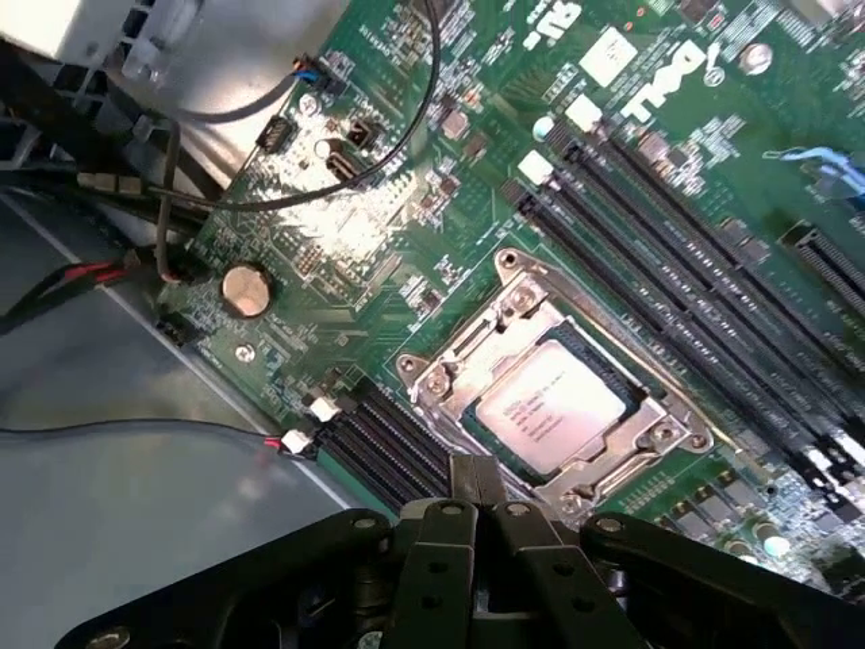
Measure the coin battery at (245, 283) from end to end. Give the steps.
Actual size: about 2.2 cm
Edges: (245, 264), (245, 318)
Size in the image = 318 - 264 = 54 px
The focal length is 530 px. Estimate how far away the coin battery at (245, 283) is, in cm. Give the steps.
Depth = focal length * actual size / size in the image = 530 * 2.2 / 54 = 21.6 cm
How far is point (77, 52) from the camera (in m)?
0.115
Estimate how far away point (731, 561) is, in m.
0.090
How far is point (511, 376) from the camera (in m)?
0.193
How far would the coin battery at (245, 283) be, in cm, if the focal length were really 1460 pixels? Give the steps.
Depth = focal length * actual size / size in the image = 1460 * 2.2 / 54 = 59.5 cm
